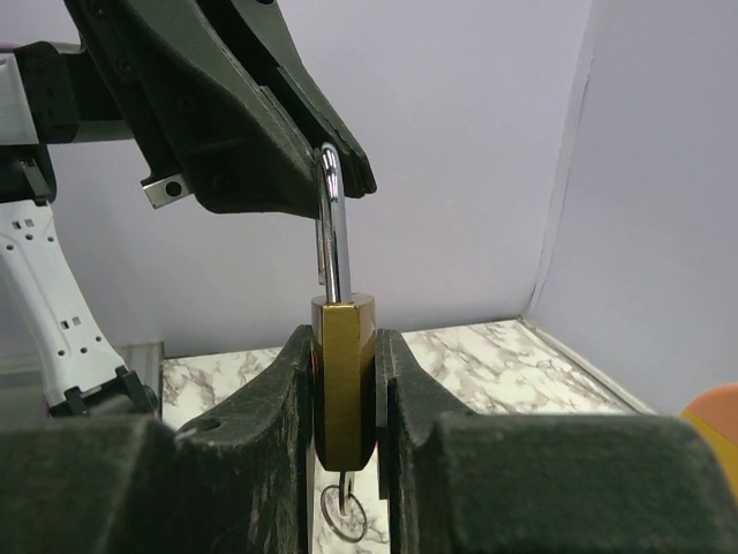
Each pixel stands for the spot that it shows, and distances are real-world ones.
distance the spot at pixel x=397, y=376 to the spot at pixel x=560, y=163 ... 35.7 inches
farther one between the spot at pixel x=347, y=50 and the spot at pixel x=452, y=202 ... the spot at pixel x=452, y=202
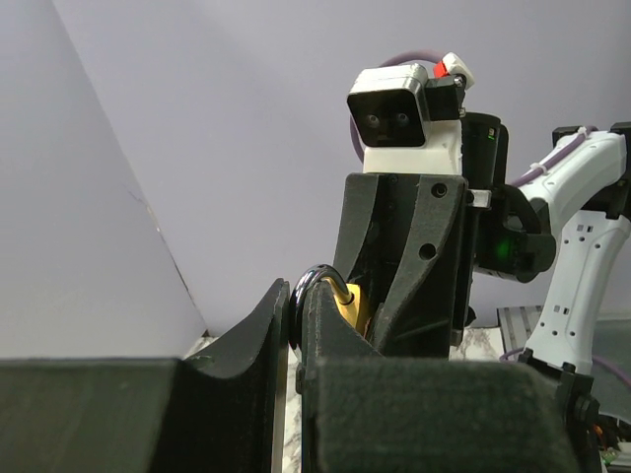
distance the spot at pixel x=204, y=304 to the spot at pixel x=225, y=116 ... 20.4 inches
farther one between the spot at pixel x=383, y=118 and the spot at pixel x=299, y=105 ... the spot at pixel x=299, y=105
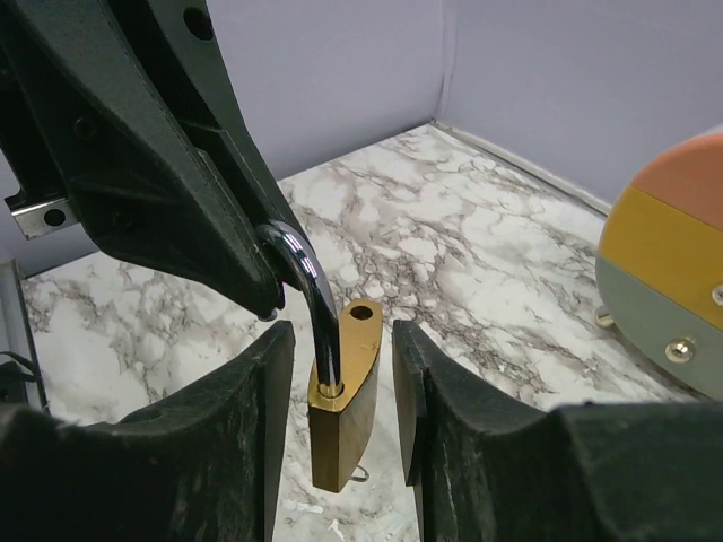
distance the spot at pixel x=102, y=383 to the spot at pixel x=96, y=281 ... 6.5 inches
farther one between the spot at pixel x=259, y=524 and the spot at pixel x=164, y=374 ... the spot at pixel x=164, y=374
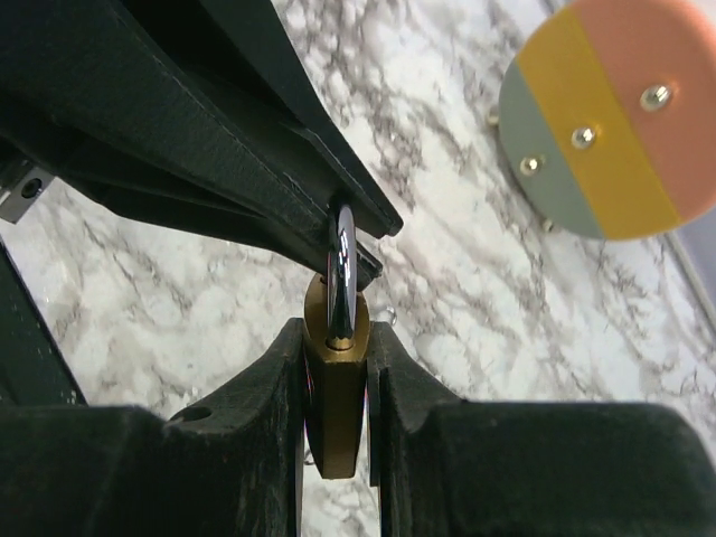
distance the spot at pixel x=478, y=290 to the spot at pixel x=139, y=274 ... 14.3 inches
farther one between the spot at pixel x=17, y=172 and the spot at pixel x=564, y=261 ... the spot at pixel x=564, y=261
